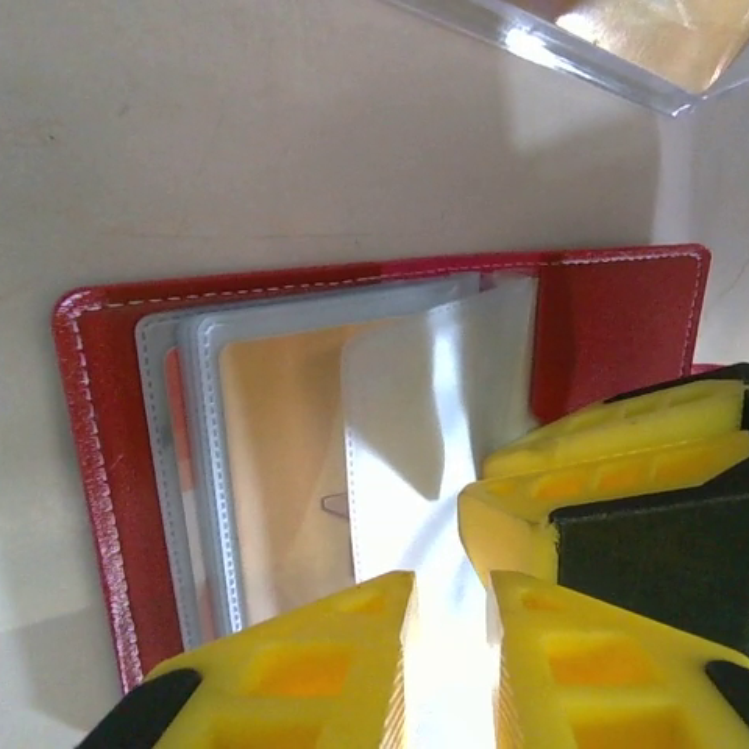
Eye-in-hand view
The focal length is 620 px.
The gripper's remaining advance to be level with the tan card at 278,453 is 0.031 meters.
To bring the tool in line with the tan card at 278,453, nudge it left.
